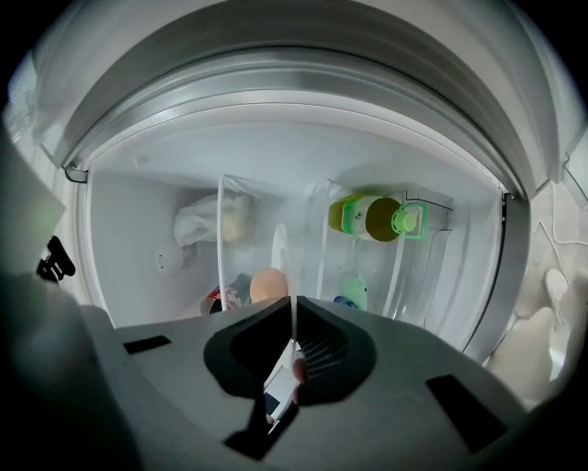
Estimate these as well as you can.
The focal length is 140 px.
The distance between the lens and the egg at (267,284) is 5.4 in.
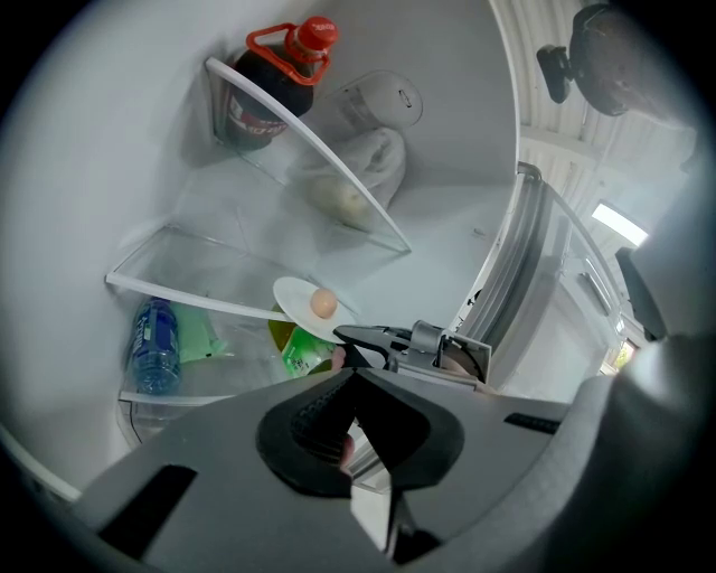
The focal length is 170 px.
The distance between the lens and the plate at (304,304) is 9.9 in.
